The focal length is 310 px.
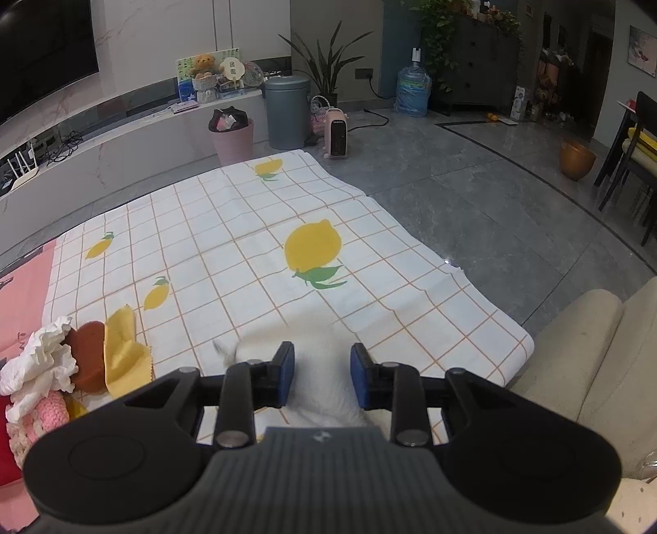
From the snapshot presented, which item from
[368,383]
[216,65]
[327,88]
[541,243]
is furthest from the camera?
[327,88]

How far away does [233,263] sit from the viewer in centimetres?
36.3

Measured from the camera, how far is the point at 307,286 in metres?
0.338

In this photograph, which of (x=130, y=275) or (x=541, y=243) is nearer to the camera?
(x=130, y=275)

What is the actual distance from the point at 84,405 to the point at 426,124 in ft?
7.696

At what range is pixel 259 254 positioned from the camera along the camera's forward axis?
37.3 cm

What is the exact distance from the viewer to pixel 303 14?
1.405 m

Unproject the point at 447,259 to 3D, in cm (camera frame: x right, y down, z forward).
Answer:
(40.9, -5.4, 97.5)

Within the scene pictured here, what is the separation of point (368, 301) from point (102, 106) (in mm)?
1825

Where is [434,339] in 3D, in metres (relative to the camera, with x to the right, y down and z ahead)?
(0.108, 0.063, 0.288)

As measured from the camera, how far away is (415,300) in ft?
1.055

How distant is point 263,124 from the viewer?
1.538m

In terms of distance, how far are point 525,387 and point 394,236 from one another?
25.9 centimetres

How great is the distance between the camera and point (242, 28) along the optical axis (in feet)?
4.318

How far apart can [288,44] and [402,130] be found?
0.935 m

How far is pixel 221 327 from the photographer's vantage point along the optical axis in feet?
0.984

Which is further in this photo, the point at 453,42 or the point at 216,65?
the point at 453,42

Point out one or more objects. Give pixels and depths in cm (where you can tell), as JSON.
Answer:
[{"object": "cream chair", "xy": [591, 353]}, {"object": "lemon-print checked tablecloth", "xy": [254, 246], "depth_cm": 38.2}]
